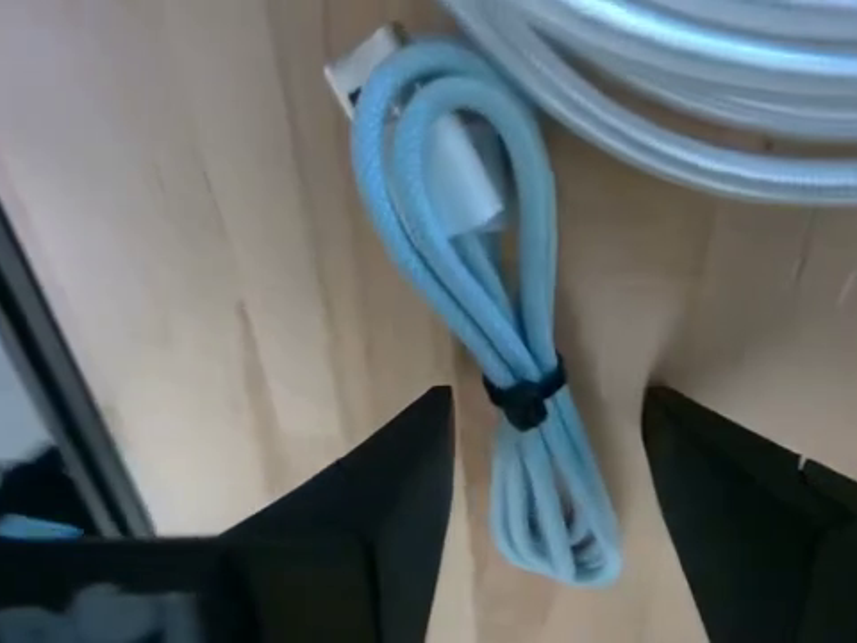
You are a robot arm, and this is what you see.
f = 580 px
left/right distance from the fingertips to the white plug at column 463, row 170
1.7 cm to the left

